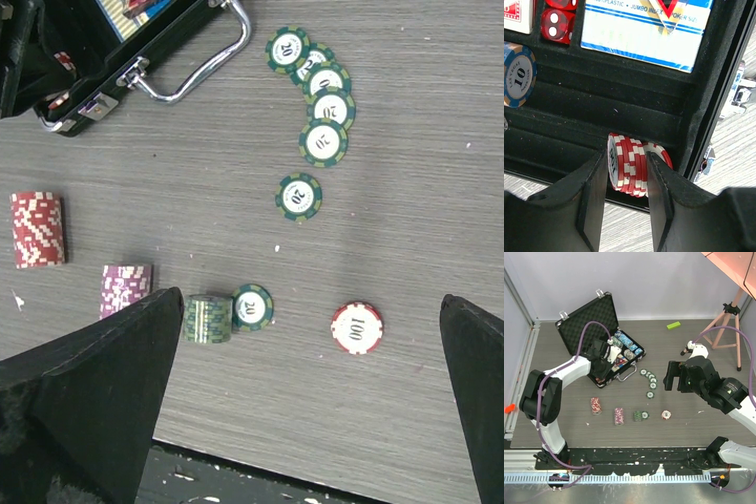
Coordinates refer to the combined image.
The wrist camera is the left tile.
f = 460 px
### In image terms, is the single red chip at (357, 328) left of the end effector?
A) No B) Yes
A) No

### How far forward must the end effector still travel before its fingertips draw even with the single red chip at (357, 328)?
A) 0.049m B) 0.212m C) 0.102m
C) 0.102m

